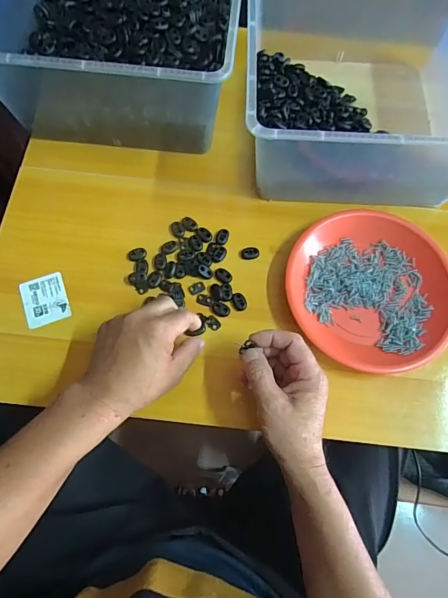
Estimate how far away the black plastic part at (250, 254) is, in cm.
48.1
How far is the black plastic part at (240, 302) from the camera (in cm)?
45.9
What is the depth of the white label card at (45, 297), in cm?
46.0
